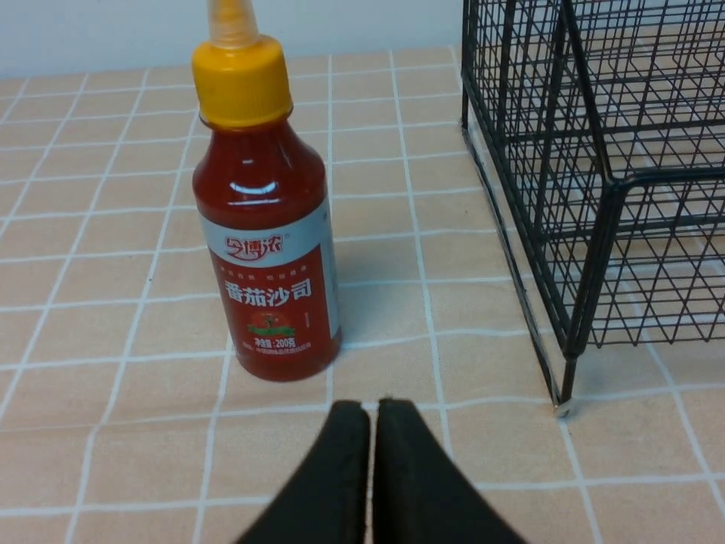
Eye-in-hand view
- viewer distance to the spot at <164, 205>: 420 millimeters
- true distance the spot at <621, 485> to the spot at <164, 205>: 298 millimeters
- the spot at <280, 289> vs the spot at <75, 113> closest: the spot at <280, 289>
- est. distance the spot at <337, 260> to the spot at <541, 437>: 147 millimeters
- depth of the spot at <541, 437>: 280 millimeters
- the spot at <621, 485> depth estimate: 263 millimeters
- the spot at <337, 260> behind the spot at <461, 396> (depth): 74 millimeters
- the spot at <280, 289> / the spot at <461, 396> distance: 93 millimeters
